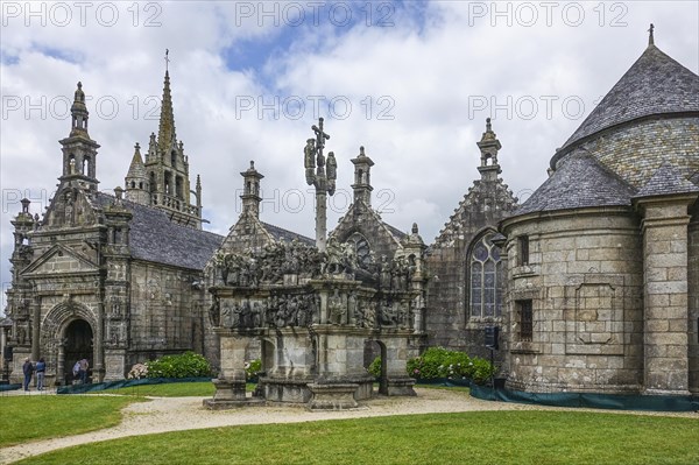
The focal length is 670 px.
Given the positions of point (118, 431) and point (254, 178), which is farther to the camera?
point (254, 178)

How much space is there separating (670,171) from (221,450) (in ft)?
46.6

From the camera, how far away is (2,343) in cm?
4081

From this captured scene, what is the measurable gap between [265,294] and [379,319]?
357 centimetres

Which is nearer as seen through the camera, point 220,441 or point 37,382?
point 220,441

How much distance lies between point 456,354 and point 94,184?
20.4m

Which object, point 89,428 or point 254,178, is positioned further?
point 254,178

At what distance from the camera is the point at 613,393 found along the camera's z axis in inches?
723

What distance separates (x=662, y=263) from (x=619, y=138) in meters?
5.27

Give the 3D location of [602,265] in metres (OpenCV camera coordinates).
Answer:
(7.24, 0.93, 19.02)

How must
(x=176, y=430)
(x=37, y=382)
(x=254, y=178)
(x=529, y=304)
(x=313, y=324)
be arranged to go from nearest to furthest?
(x=176, y=430), (x=313, y=324), (x=529, y=304), (x=37, y=382), (x=254, y=178)

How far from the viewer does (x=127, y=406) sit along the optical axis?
19516mm

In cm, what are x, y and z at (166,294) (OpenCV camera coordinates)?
(-937, 315, 3397)

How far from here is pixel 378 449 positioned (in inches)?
444

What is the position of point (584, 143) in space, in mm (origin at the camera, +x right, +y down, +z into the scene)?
(7974, -3008, 22594)

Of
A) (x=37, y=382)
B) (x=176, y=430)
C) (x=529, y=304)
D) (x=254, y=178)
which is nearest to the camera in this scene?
(x=176, y=430)

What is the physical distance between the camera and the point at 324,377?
16.9 meters

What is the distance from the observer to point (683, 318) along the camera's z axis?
57.4 ft

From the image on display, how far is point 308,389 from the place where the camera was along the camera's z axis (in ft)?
58.3

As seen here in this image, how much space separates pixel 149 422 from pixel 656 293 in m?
13.4

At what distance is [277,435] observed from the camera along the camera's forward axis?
42.2 feet

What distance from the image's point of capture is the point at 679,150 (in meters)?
19.8

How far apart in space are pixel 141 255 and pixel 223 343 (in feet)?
51.6
